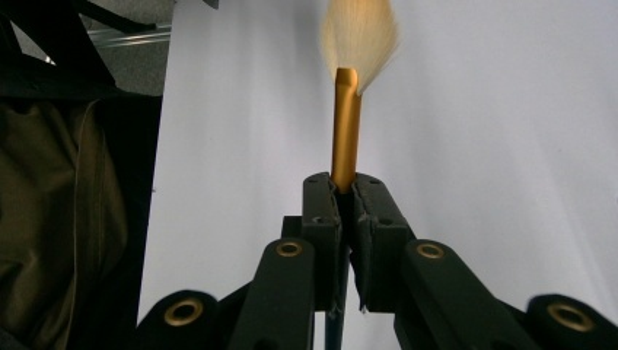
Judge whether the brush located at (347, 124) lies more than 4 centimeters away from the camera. yes
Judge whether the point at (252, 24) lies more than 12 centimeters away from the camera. yes
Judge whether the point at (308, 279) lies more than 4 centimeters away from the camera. yes
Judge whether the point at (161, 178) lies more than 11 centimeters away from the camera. yes
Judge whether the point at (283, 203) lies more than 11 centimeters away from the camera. yes
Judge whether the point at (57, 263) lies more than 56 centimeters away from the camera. no
